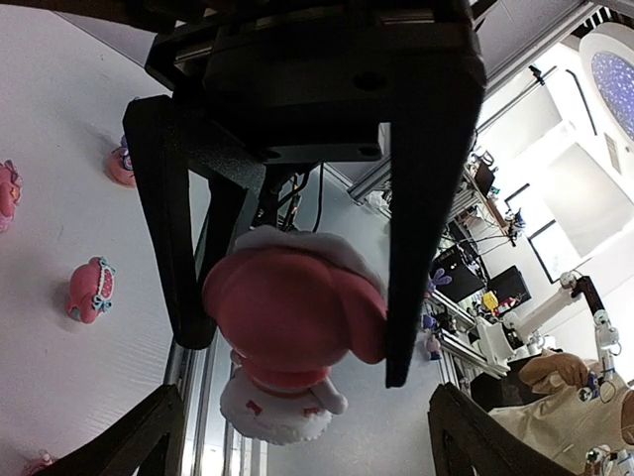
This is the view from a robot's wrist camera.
> Q: fingertip offset to the pink-and-white round-headed figurine seen at <291, 311> in gripper frame? Answer in a sentence.
I can touch the pink-and-white round-headed figurine seen at <291, 311> with my fingertips by moving 0.4 centimetres left, 3.5 centimetres up and 0.4 centimetres forward.
